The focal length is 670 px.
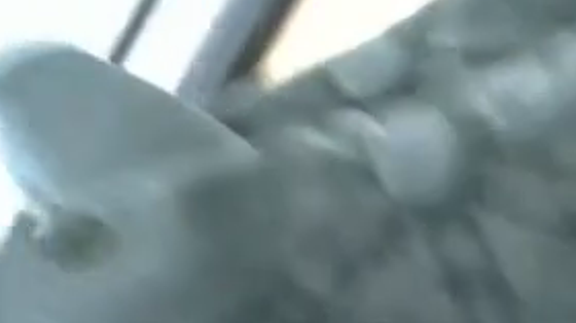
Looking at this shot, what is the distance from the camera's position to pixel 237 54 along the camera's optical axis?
301 mm

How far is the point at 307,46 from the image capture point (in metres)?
0.290

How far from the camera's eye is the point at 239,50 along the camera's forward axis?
11.85 inches

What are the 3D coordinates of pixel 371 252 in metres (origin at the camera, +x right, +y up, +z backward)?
(0.017, -0.018, -0.135)

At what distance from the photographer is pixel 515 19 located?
14.5 centimetres

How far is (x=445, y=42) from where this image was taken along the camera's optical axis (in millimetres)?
149

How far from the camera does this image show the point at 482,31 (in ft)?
0.482

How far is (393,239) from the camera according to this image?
0.135m

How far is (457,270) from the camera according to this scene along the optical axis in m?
0.130

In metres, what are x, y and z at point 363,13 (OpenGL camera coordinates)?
(0.032, 0.060, -0.282)

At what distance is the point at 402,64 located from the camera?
0.152m

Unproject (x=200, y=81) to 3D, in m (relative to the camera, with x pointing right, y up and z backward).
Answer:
(-0.035, 0.033, -0.302)

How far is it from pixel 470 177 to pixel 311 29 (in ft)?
0.551
